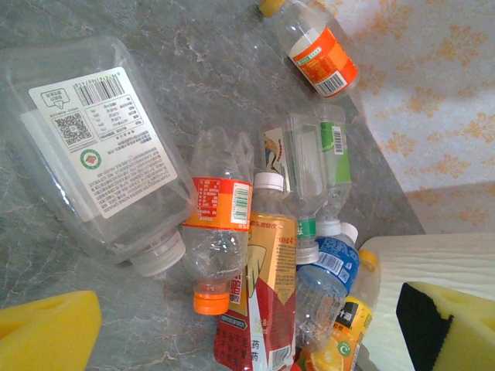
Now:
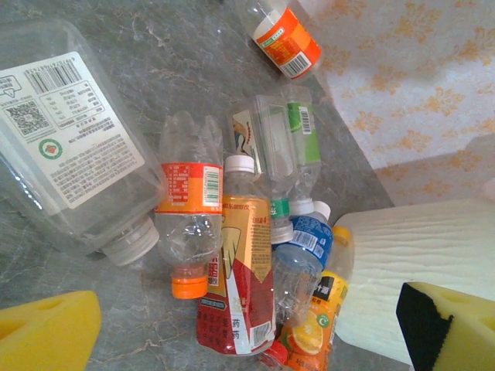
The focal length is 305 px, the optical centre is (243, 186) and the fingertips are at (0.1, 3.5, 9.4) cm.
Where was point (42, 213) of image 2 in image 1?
[77, 219]
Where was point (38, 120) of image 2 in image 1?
[81, 131]
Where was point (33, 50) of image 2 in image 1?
[83, 64]
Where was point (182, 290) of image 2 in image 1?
[204, 305]
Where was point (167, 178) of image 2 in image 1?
[197, 193]
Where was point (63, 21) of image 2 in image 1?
[112, 37]
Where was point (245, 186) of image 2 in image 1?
[273, 204]
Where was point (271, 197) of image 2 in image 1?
[298, 216]
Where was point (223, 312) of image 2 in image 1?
[243, 332]
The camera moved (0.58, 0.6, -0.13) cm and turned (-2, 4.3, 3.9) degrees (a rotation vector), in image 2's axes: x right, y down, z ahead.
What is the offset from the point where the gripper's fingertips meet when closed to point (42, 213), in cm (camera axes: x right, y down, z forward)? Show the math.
Match in image 1: (77, 219)
Lens distortion: small
Corrected for the turn = (77, 219) rotated by (2, -4.3, -3.9) degrees = (49, 222)
Parallax in y = 222 − 213 = 9 px, too small to triangulate
Depth ≈ 17.9 cm
Right of the camera = (x − centre x) × depth / focal length = (42 − 243) × 17.9 / 305 = -11.8 cm
Down from the camera = (y − centre y) × depth / focal length = (213 − 186) × 17.9 / 305 = 1.6 cm
From the fingertips = (right, down, depth) − fingertips = (-11.8, 1.6, 17.9) − (0.1, 3.5, 9.4) = (-11.9, -1.9, 8.5) cm
Between the fingers? no
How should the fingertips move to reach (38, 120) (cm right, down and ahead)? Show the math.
Match in image 1: (81, 131)
Lens distortion: small
Corrected for the turn = (81, 131) rotated by (2, -4.3, -3.9) degrees = (45, 130)
Parallax in y = 130 − 120 = 10 px
Pixels from centre = 130 − 186 = -56 px
Depth = (focal length × move down − pixels from centre × move ahead) / parallax = (305 × 0.6 − (-56) × (-0.13)) / 10 = (183 − 7.28) / 10 = 175.72 / 10 = 17.6 cm
Right of the camera ≈ -12.0 cm
Down from the camera ≈ -3.8 cm
From the fingertips = (right, down, depth) − fingertips = (-12.0, -3.8, 17.6) − (0.1, 3.5, 9.4) = (-12.1, -7.3, 8.2) cm
Between the fingers? no
